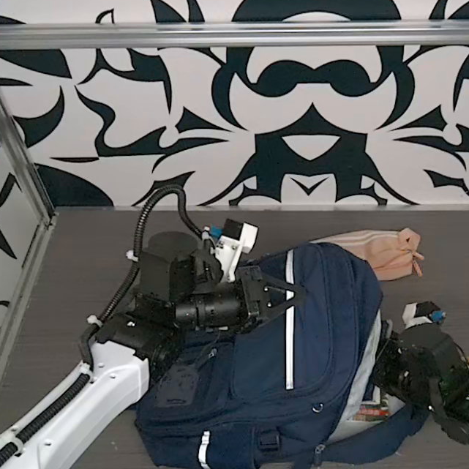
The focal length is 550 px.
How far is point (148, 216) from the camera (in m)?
0.61
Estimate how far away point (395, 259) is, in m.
1.13
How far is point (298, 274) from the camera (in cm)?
78.4
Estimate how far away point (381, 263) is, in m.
1.13
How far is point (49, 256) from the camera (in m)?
1.20
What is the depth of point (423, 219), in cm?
127.1
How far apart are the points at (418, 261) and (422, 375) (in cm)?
46.6
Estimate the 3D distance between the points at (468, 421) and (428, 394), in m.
0.06
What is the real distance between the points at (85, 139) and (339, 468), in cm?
81.3
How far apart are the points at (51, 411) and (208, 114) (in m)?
0.75
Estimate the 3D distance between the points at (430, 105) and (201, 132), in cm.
46.4
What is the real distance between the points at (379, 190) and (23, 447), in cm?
96.3
